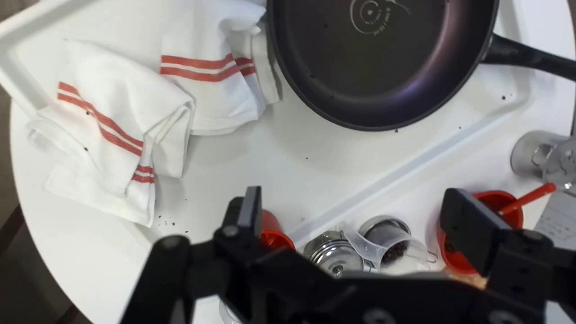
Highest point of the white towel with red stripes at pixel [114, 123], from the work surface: 6.3 cm
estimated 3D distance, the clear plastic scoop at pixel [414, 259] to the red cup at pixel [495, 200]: 17.4 cm
